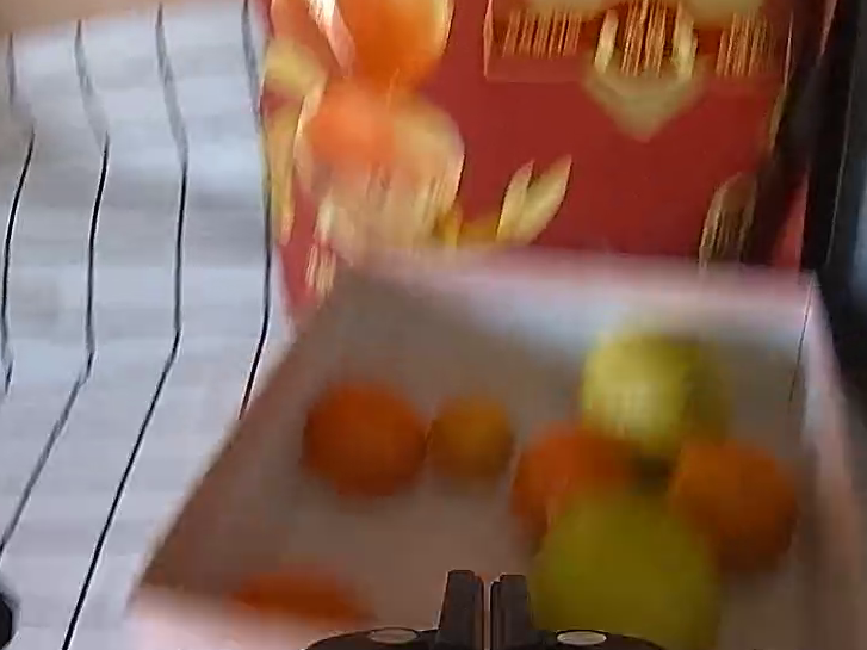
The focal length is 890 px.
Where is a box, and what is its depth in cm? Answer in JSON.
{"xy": [513, 326], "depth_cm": 37.6}
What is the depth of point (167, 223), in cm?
45.7
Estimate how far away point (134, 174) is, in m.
0.472
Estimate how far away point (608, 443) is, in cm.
31.3
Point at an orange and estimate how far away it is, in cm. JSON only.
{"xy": [738, 497], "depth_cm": 29.0}
